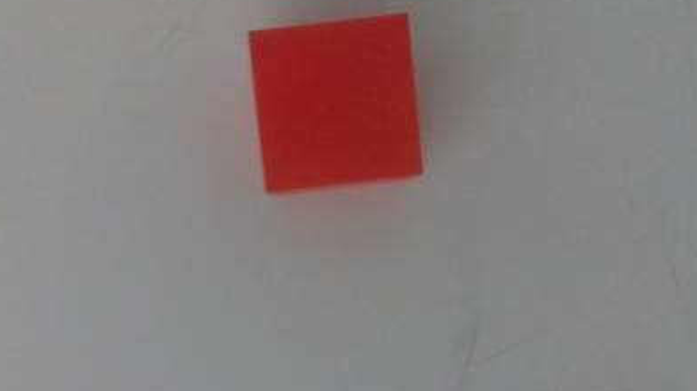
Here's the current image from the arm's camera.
Measured across, the red cube comes to 0.048 m.
Judging by eye, the red cube is 0.242 m from the camera.
